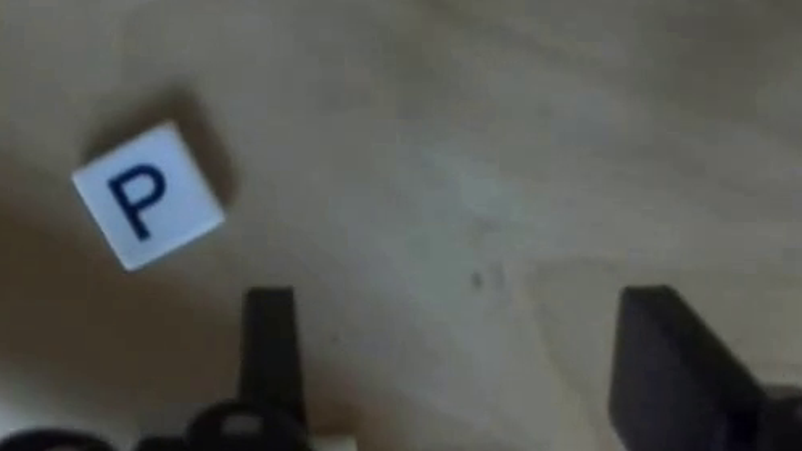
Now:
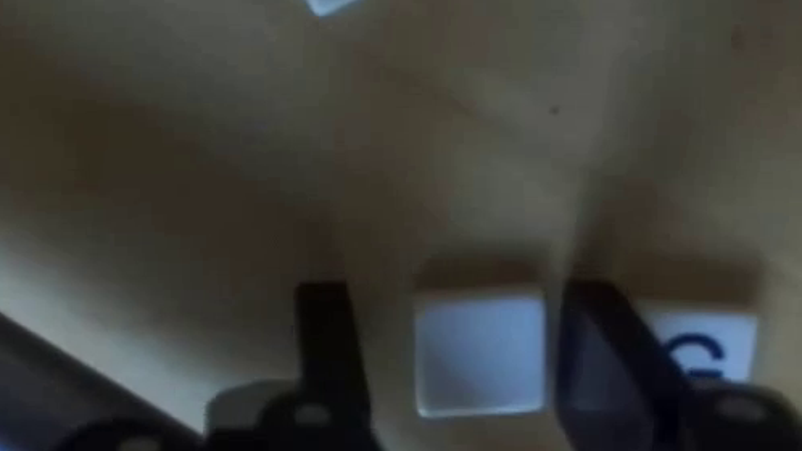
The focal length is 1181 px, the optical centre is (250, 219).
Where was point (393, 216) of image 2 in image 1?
hidden
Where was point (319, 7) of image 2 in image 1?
[128, 264]
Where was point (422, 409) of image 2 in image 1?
out of view
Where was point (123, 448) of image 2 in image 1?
on the gripper
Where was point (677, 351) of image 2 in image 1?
out of view
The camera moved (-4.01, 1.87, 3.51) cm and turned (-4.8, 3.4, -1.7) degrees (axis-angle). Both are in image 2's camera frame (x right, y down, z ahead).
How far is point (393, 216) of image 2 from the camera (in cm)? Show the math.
Match in image 1: hidden, so can't triangulate
Depth by eye ~ 16.8 cm
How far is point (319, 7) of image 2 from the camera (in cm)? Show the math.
Match in image 1: (128, 264)
Lens distortion: small
Without the rotation = (128, 264) rotated by (4.8, -3.4, 1.7) degrees = (57, 160)
Parallax in x = 57 - 319 = -262 px
Pixels from centre = 57 - 250 = -193 px
Depth = (focal length * move right - pixels from centre * move ahead) / parallax = (1181 * (-4.01) - (-193) * 3.51) / (-262) = (-4735.81 - (-677.43)) / (-262) = -4058.38 / (-262) = 15.5 cm
